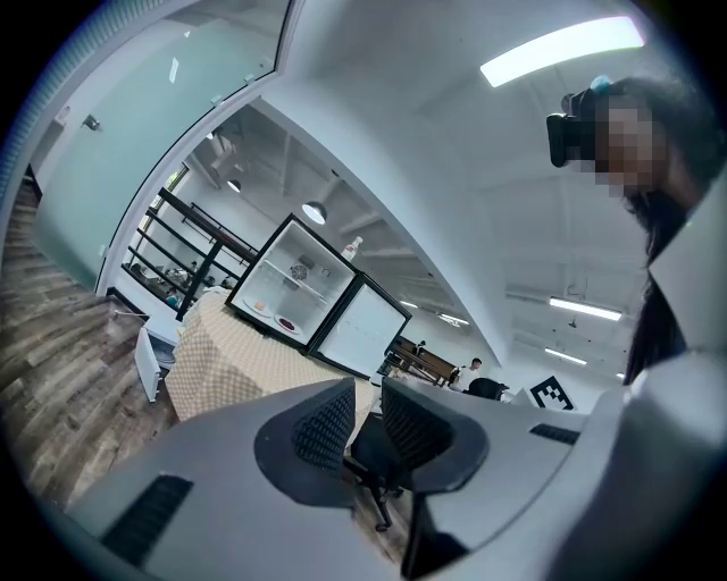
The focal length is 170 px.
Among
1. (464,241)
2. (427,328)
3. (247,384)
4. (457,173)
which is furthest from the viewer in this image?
(427,328)

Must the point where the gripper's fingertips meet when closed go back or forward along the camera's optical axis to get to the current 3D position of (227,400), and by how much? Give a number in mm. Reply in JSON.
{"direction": "forward", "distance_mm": 257}

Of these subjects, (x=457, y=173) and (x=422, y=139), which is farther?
(x=457, y=173)

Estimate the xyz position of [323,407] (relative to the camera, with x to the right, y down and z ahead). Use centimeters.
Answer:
(-2.0, 5.8, 7.4)

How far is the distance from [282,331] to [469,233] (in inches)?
111.17

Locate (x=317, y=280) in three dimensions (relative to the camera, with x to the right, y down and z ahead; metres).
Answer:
(-0.265, -0.059, 0.953)

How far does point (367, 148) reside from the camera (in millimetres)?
1526

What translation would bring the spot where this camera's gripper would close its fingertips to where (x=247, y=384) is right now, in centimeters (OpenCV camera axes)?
(-33.0, 20.3, 27.5)

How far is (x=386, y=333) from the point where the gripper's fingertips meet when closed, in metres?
0.82

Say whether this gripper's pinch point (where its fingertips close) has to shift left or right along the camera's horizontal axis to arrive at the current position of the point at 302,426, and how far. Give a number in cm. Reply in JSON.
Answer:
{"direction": "left", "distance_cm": 3.5}

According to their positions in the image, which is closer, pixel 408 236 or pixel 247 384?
pixel 247 384

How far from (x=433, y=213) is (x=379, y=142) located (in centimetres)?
110.6

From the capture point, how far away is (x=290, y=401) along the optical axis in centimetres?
7.3

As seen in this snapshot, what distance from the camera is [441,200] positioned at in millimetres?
2039

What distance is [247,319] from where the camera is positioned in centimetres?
68.2

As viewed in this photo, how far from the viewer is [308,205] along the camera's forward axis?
2783 millimetres

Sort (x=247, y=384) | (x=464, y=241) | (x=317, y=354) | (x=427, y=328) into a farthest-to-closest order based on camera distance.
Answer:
1. (x=427, y=328)
2. (x=464, y=241)
3. (x=317, y=354)
4. (x=247, y=384)

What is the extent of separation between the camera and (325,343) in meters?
0.76

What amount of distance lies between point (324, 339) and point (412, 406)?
2.416ft

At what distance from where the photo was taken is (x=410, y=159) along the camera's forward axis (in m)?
1.75

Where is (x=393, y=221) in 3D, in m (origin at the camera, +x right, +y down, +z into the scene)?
(0.340, -0.806, 1.892)

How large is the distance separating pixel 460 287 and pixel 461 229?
93.1cm

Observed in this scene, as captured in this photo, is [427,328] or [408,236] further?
[427,328]

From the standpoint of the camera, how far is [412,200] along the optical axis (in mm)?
1888

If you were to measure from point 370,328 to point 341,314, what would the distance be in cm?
18.1

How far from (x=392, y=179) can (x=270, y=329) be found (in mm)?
1905

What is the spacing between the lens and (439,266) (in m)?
2.26
